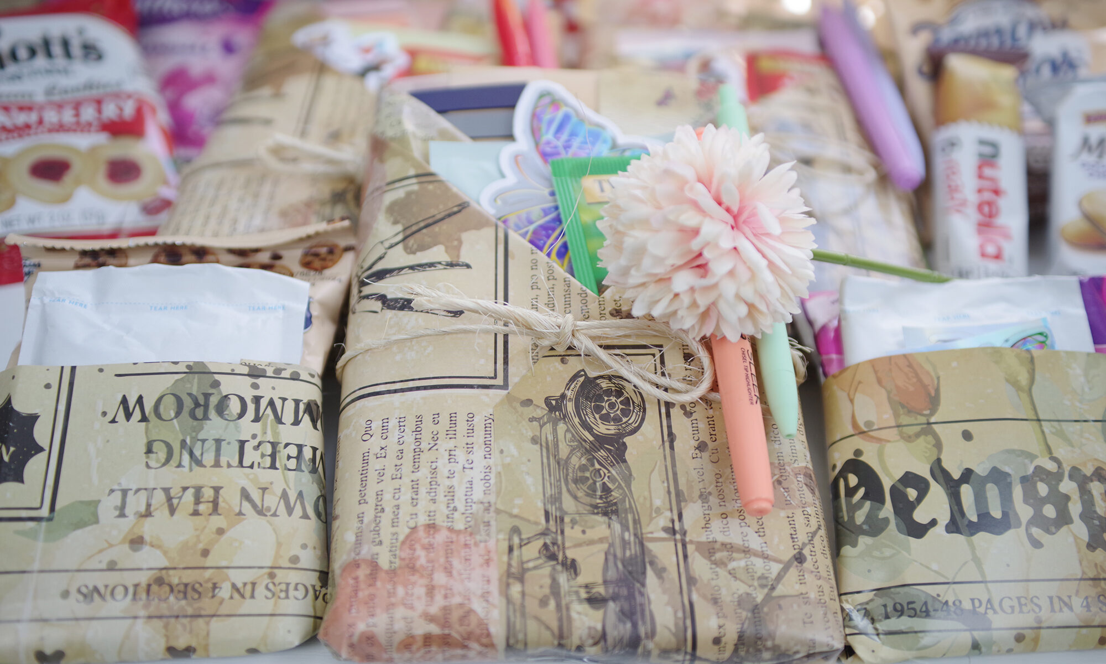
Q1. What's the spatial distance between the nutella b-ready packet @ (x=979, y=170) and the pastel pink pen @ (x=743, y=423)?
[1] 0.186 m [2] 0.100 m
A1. 1

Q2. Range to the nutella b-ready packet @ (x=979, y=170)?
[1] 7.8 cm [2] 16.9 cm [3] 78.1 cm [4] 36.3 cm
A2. 4

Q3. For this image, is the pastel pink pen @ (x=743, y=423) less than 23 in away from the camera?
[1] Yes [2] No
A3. 1

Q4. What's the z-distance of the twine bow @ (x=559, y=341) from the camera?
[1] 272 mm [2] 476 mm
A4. 1

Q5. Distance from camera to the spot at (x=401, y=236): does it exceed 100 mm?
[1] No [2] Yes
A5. 2

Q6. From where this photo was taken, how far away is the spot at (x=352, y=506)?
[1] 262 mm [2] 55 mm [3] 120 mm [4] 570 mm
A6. 1

